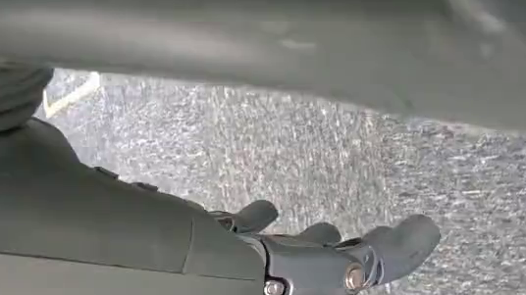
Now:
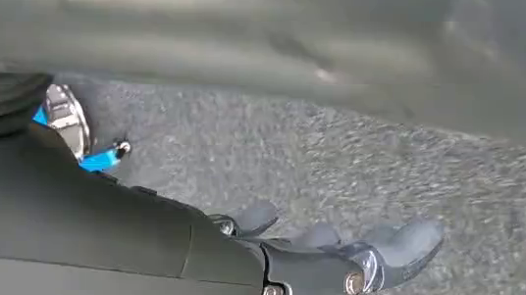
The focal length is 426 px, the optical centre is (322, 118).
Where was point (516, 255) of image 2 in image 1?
out of view
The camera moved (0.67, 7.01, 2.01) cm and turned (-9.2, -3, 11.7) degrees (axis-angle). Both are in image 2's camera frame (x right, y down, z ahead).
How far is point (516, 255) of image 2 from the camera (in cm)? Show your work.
Same point in image 1: out of view, so can't triangulate
Depth ≈ 76.5 cm
